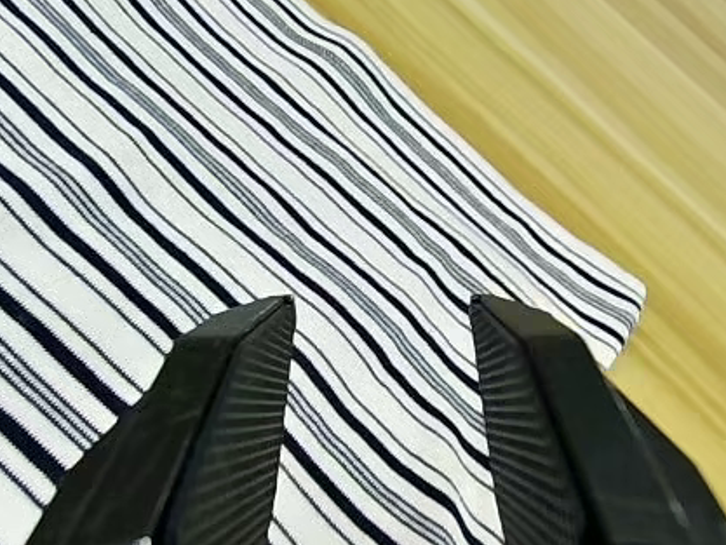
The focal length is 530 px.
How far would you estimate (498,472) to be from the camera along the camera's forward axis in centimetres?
7.8

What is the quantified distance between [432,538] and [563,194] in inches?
6.32

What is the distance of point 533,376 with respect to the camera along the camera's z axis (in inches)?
2.57

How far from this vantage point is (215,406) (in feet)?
0.213

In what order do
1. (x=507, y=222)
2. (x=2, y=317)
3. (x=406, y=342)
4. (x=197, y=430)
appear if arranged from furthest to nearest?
(x=507, y=222), (x=406, y=342), (x=2, y=317), (x=197, y=430)

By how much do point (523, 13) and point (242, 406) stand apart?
1.011 ft

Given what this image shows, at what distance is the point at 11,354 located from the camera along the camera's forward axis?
12.3 centimetres

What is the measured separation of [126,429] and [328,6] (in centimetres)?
22.0

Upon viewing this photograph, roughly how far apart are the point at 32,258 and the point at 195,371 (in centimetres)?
9.1

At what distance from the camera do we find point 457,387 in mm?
163

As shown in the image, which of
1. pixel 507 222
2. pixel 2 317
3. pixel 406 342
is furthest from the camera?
pixel 507 222

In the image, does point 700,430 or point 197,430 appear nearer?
point 197,430

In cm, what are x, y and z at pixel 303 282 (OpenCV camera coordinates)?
(-1.8, 0.3, 16.3)

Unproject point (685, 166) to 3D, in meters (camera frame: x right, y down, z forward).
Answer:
(0.182, -0.060, 0.290)

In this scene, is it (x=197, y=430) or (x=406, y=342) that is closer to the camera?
(x=197, y=430)

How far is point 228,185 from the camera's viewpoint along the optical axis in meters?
0.172

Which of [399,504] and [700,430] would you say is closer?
[399,504]

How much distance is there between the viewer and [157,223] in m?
0.155

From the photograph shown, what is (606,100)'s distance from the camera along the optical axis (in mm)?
292

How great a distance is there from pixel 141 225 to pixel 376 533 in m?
0.105

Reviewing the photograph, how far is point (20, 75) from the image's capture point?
0.530ft

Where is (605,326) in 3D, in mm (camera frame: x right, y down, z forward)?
(94, 21, 200)
